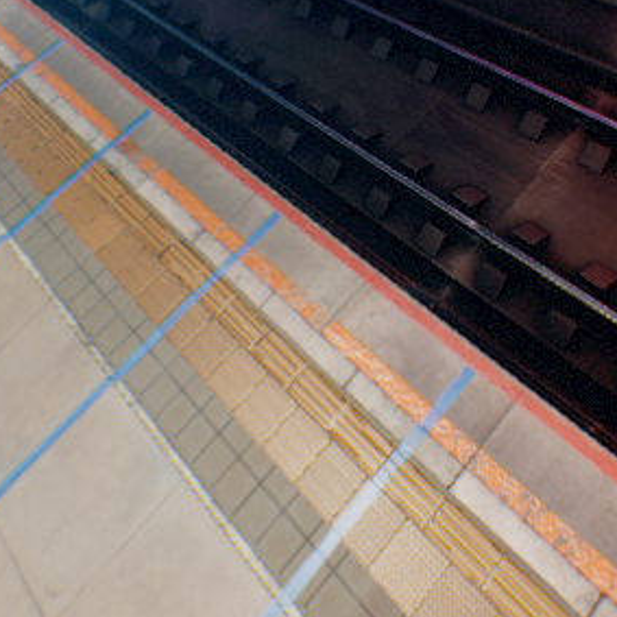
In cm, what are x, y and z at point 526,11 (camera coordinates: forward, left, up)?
(891, -302, 416)

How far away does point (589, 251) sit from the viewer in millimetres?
7527

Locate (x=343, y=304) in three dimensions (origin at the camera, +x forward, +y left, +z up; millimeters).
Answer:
(7253, -387, 80)

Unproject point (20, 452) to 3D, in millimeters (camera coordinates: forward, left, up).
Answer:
(8205, 2741, -1304)

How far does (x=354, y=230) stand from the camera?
30.7ft

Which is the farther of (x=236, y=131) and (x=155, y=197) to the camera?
(x=236, y=131)

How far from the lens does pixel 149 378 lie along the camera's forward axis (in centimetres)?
793

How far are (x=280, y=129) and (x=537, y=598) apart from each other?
731 cm

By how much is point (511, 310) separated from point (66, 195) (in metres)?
5.94

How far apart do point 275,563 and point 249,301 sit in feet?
8.29

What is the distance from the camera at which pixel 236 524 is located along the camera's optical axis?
22.4 feet

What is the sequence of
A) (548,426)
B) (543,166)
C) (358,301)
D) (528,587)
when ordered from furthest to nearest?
(543,166) > (358,301) > (548,426) > (528,587)

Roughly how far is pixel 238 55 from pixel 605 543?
9.16 meters

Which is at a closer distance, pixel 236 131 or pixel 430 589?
pixel 430 589

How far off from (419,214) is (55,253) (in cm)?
445

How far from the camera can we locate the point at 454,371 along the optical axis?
6428mm

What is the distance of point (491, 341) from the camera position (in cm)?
754

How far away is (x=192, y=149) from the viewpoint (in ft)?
30.3

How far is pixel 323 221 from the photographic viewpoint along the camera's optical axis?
8.62 m

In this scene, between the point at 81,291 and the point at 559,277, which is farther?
the point at 81,291

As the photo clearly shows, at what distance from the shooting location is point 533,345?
7629mm

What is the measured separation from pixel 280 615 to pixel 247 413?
5.70ft

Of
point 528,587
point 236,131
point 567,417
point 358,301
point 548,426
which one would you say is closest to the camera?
point 528,587
